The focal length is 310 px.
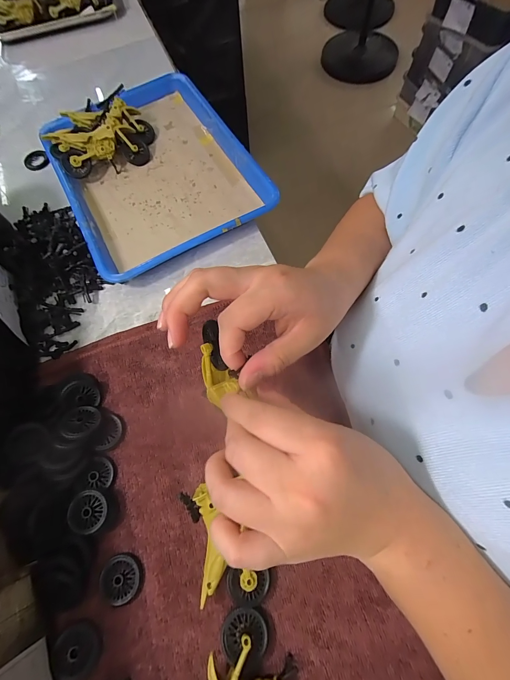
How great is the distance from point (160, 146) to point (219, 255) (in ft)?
0.763

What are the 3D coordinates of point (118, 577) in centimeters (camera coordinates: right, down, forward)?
(-12.1, 21.1, 27.1)

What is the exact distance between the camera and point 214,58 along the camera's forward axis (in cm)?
108.8

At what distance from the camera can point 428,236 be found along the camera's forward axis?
0.734ft

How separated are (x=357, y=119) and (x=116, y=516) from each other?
2059 mm

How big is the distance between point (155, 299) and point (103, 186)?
0.716ft

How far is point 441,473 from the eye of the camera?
0.611 feet

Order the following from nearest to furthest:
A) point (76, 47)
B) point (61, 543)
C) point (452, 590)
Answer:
point (452, 590) < point (61, 543) < point (76, 47)

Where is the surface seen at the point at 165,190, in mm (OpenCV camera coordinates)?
(-129, -216, 442)

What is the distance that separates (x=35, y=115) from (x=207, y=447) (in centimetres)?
65.3

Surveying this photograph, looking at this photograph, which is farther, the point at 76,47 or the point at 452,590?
the point at 76,47

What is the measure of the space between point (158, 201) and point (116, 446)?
0.330 meters

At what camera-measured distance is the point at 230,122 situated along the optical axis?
4.259 feet

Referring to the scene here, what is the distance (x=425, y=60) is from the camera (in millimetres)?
1328

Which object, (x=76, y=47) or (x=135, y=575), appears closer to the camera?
(x=135, y=575)

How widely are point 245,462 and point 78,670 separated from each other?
10.31 inches

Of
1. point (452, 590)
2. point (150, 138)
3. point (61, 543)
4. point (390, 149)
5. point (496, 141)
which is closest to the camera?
point (452, 590)

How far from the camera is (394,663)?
244 millimetres

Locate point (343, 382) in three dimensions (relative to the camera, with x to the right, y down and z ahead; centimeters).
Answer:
(8.1, 3.9, 27.7)

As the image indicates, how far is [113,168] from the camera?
46.4 cm

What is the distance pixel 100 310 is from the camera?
0.385 metres

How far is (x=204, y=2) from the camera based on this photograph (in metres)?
0.956

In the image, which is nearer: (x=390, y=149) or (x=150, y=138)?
(x=150, y=138)
